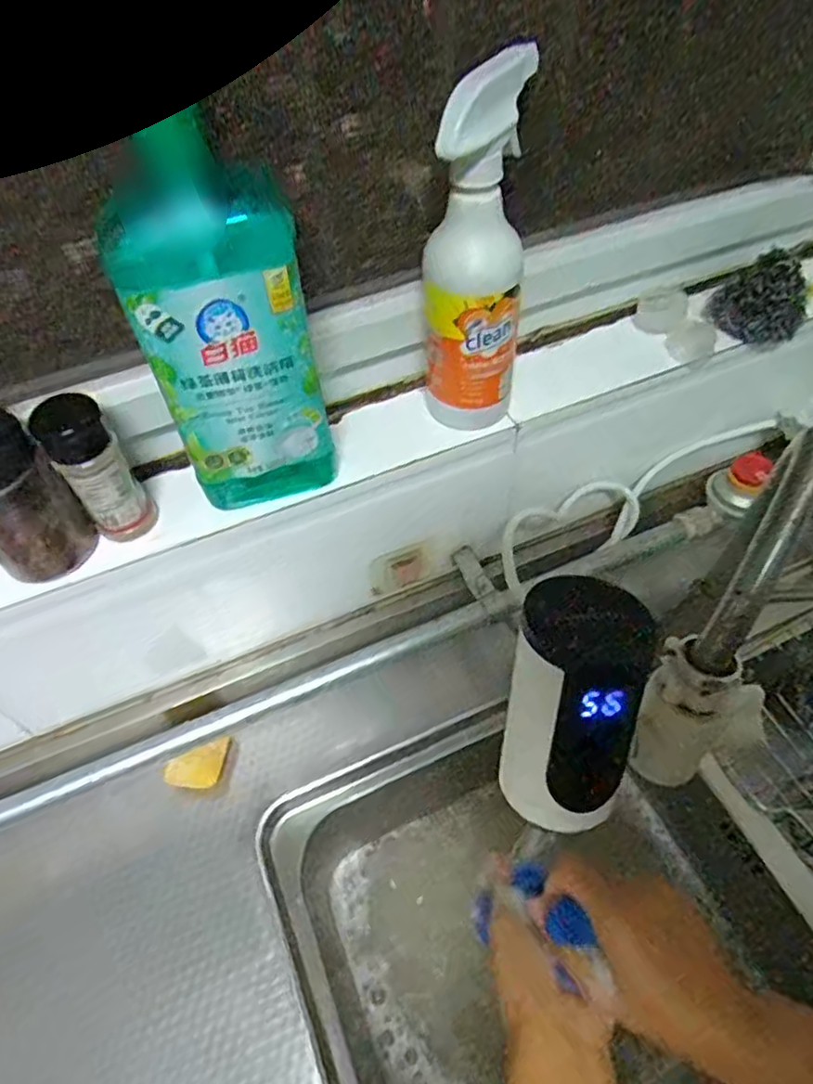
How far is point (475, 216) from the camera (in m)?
0.403
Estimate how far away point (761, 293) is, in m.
0.512
